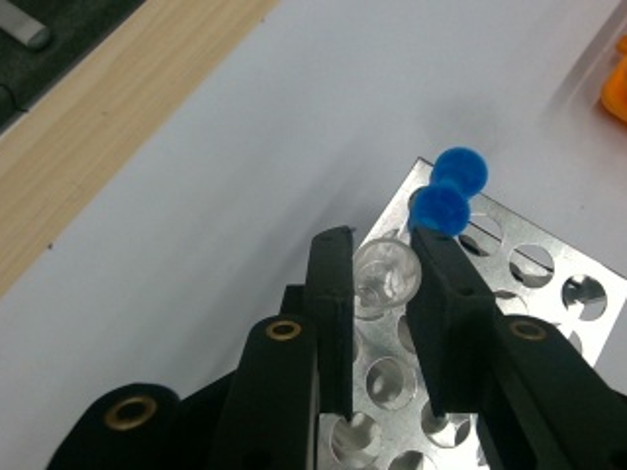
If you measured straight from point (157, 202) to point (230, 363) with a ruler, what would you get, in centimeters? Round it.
About 11 cm apart.
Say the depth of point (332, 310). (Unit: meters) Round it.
0.08 m.
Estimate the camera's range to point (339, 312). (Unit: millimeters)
It's 79 mm away.
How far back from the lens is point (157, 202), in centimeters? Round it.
26 cm.
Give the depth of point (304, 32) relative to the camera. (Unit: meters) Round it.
The depth is 0.29 m.
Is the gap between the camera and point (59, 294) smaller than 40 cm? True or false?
True
